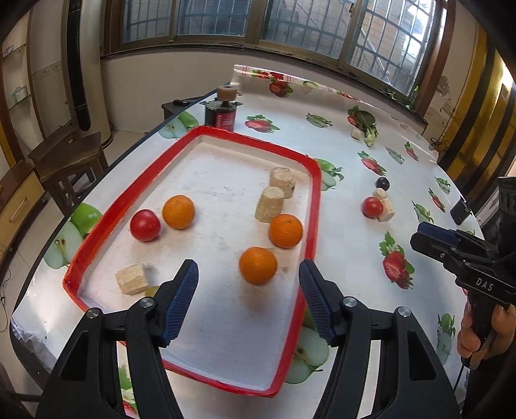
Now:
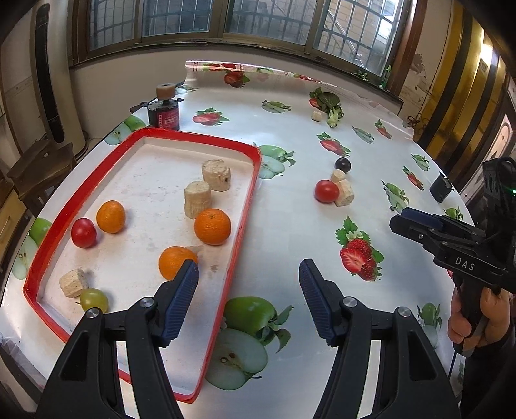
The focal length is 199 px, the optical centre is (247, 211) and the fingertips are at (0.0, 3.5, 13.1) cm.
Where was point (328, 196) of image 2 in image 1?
[374, 212]
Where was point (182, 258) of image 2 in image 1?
[267, 258]
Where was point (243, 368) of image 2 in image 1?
[308, 362]
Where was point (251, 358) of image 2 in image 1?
[315, 352]
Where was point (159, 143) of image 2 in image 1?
[217, 143]
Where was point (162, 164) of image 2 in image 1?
[224, 164]
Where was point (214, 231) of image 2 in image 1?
[292, 235]
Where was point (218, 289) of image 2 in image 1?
[290, 290]
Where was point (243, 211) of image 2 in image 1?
[312, 220]
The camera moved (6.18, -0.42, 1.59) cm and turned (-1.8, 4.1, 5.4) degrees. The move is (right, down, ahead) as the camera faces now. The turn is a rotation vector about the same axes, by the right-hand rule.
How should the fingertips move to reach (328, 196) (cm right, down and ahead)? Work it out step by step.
In image 1: (374, 212)
Lens distortion: too large to triangulate
Depth ≈ 25.2 cm
Right of the camera ≈ 10.8 cm
Down from the camera ≈ -2.0 cm
From the fingertips = (right, down, depth) - fingertips = (10.8, -2.0, 25.2) - (0.0, 3.5, 13.1) = (10.8, -5.5, 12.1) cm
Between the fingers? no
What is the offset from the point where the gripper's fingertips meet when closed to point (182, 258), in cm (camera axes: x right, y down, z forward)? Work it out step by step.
In image 1: (267, 258)
Lens distortion: small
Without the rotation = (267, 258) rotated by (1.8, -4.1, -5.4) degrees = (257, 250)
Parallax in x = 257 - 182 = 75 px
Pixels from centre = 257 - 247 = 10 px
Depth = (focal length * move right - pixels from centre * move ahead) / parallax = (199 * 6.18 - 10 * 1.59) / 75 = (1229.82 - 15.9) / 75 = 1213.92 / 75 = 16.2 cm
Right of the camera ≈ -5.6 cm
Down from the camera ≈ 4.0 cm
From the fingertips = (right, down, depth) - fingertips = (-5.6, 4.0, 16.2) - (0.0, 3.5, 13.1) = (-5.6, 0.5, 3.1) cm
Between the fingers? no
